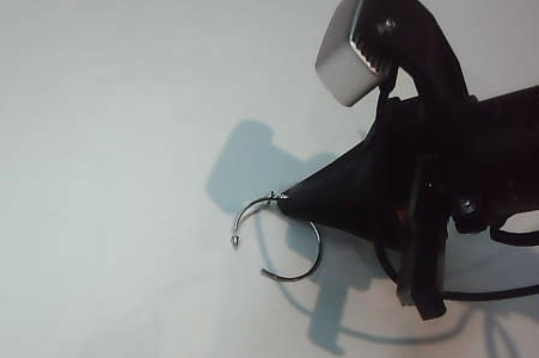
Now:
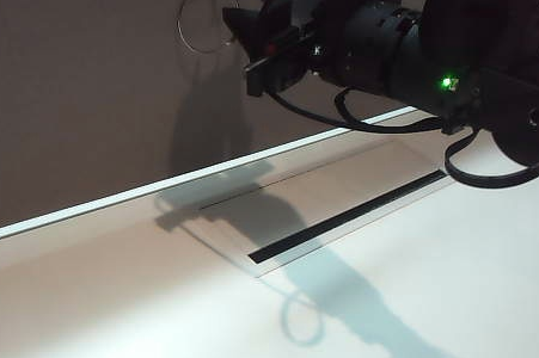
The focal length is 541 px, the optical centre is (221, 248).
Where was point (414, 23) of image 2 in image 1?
moved
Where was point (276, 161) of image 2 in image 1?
out of view
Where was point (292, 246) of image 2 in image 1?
out of view
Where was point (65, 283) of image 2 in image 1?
out of view
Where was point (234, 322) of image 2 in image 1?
out of view
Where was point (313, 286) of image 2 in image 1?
out of view
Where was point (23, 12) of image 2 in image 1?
out of view
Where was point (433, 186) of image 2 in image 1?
out of view
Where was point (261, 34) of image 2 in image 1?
moved
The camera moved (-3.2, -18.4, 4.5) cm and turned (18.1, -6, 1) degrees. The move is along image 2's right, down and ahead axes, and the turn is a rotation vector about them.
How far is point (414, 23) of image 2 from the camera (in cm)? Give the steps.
Same point in image 1: it moved, so can't triangulate
Estimated depth ≈ 33.4 cm
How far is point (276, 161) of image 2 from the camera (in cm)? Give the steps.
Same point in image 1: out of view, so can't triangulate
Estimated depth ≈ 67.8 cm
